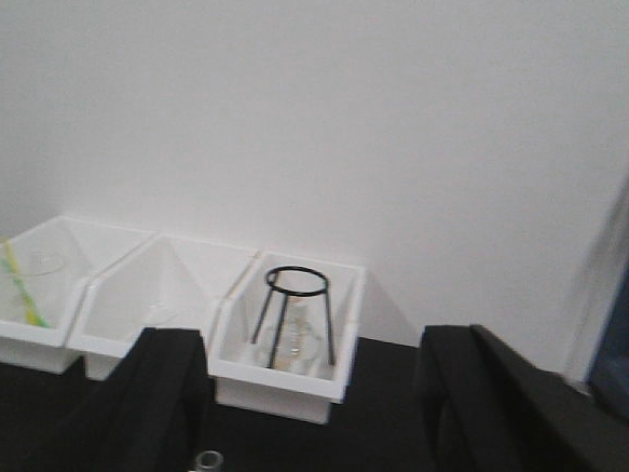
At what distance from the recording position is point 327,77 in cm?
70.1

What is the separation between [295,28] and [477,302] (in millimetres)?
451

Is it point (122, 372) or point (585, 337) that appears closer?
point (122, 372)

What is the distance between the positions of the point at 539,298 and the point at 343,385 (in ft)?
1.101

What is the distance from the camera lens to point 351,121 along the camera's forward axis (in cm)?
71.3

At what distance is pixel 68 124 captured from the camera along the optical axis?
30.41 inches

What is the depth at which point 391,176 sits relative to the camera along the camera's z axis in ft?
2.387

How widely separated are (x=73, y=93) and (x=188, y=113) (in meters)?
0.169

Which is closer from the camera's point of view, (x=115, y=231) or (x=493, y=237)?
(x=493, y=237)

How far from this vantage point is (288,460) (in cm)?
57.4

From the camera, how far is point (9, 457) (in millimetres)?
529

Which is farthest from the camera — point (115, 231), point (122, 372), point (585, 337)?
point (115, 231)

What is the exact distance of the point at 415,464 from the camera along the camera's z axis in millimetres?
592

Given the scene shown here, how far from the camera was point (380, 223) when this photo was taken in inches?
29.50

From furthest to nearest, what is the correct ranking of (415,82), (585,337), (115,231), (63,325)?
(115,231) > (585,337) > (415,82) > (63,325)

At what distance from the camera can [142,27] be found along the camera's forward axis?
2.349 feet

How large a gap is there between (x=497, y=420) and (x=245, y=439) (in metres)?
0.554

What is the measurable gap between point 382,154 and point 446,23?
0.592 ft

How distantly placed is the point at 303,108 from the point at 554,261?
0.397 metres

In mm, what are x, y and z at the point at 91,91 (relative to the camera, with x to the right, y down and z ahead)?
(-314, -204, 753)

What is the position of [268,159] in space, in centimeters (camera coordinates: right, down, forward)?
(-6.5, -10.7, 74.5)

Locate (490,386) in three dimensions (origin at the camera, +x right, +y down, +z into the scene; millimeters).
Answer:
(30, 26, 94)
